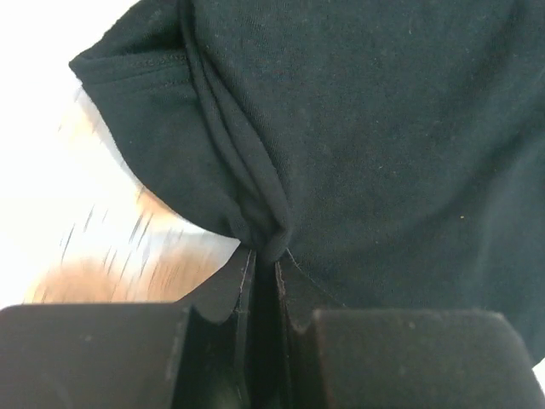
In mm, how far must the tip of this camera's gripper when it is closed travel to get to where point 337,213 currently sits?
37

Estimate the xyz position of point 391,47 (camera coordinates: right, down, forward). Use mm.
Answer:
(55, -71, 146)

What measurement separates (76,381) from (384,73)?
0.513 ft

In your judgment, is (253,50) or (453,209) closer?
(253,50)

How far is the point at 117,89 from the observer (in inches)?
4.40

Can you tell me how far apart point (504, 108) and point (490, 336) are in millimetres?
186

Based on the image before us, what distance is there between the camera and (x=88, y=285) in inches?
5.08

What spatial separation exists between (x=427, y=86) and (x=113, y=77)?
0.136m

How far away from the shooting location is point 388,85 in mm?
150

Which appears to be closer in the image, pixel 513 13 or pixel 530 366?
pixel 530 366

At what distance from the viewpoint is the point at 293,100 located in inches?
5.32

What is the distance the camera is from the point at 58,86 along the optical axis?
11.2 cm

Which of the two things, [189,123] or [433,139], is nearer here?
[189,123]

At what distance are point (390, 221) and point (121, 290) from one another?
0.123 m

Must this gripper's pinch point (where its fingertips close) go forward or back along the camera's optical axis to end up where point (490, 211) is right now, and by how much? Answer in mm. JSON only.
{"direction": "forward", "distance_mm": 37}

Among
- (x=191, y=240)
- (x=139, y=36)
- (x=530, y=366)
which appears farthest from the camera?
(x=191, y=240)

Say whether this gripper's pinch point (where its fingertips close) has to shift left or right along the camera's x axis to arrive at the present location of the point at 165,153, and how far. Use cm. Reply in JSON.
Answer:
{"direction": "left", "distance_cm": 3.6}

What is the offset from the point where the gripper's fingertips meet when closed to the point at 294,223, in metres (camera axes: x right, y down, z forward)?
(0.013, -0.011, -0.007)

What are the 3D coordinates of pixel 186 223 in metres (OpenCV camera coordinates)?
(-0.032, 0.007, 0.138)

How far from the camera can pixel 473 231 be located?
0.181m

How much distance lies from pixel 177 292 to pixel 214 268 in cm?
1.8

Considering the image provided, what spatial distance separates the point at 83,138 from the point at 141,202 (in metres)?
0.030

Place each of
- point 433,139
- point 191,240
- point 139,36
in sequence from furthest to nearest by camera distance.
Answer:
point 433,139
point 191,240
point 139,36

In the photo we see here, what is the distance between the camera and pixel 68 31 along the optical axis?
0.110 m

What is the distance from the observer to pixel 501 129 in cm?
17.6

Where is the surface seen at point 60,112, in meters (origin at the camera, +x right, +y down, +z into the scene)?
(-0.071, -0.033, 0.114)

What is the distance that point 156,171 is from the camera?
0.402ft
